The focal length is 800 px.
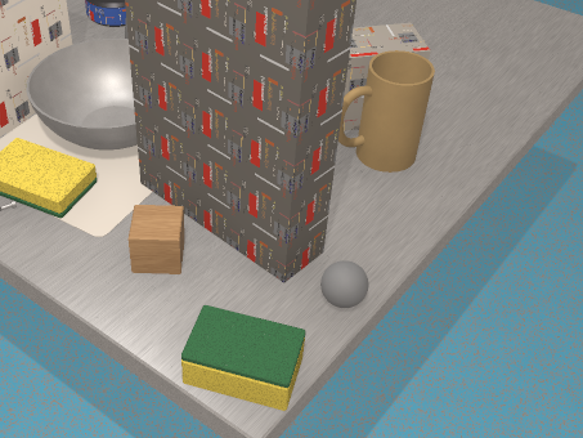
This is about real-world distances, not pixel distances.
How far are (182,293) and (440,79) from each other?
0.477 meters

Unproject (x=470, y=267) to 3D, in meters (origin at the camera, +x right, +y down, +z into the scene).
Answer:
(0.357, 0.097, 1.642)

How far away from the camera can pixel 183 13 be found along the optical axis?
0.653 meters

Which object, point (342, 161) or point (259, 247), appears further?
point (342, 161)

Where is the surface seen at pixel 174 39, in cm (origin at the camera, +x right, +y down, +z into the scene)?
(-10.0, -15.4, 67.8)

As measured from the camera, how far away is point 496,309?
5.127 ft

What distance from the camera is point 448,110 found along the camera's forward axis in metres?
0.976

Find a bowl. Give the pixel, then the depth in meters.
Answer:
[86,94], 0.935 meters

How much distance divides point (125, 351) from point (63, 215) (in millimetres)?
186

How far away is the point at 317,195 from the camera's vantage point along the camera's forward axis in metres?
0.712

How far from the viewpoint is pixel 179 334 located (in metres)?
0.698

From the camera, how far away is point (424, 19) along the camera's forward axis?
1.135 m

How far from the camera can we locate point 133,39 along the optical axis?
2.361 ft

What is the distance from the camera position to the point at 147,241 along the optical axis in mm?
719

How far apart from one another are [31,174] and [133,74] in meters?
0.160

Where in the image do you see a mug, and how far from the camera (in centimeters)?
(390,110), 82.9 centimeters

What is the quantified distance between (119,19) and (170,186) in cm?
37.4
